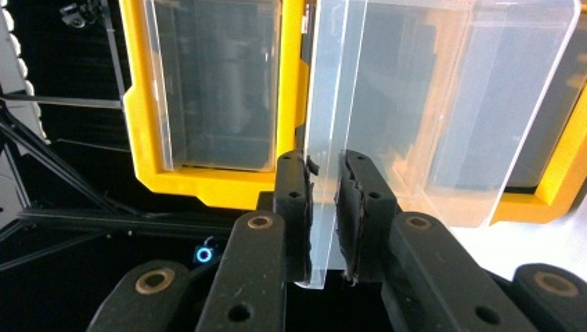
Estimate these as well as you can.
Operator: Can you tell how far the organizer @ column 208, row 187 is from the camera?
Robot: 0.21 m
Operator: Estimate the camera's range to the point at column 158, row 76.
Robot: 0.19 m
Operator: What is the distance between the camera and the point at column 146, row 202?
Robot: 1.38 m
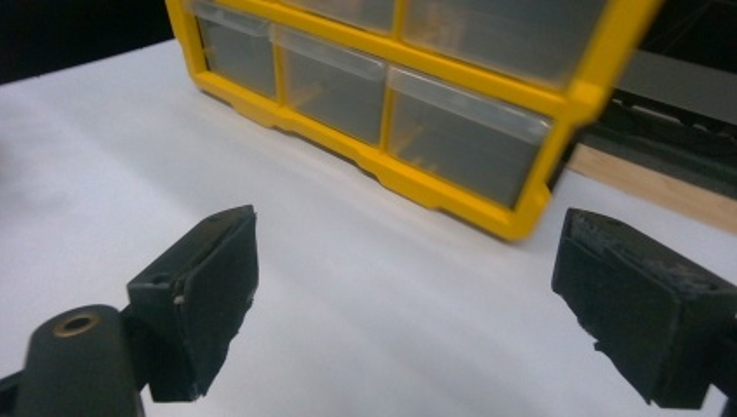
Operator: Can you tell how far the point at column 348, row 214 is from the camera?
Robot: 0.31 m
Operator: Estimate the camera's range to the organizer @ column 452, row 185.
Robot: 0.30 m
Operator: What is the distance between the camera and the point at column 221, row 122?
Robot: 0.39 m
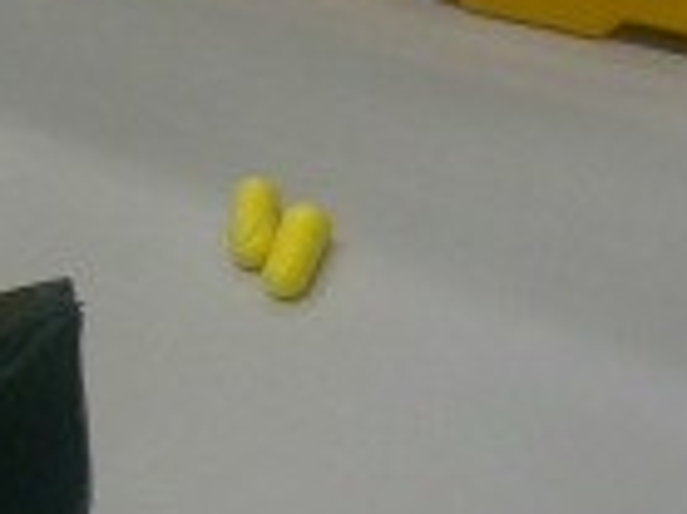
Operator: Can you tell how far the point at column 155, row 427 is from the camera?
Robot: 0.22 m
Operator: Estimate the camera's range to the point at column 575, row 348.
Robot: 0.23 m
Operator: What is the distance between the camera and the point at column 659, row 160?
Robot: 0.28 m
